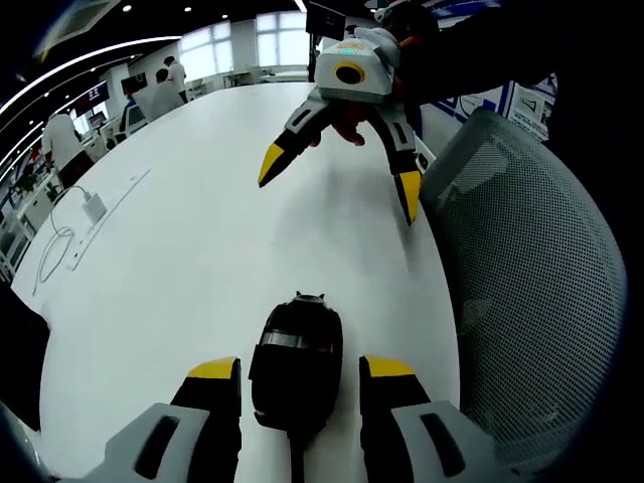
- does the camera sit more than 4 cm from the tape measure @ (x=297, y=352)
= Yes
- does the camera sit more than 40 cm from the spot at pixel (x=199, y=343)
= No
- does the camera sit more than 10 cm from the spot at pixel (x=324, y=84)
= Yes
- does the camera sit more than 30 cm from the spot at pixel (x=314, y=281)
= No
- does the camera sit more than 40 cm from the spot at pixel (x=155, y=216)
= No
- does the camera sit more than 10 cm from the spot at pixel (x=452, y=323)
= Yes
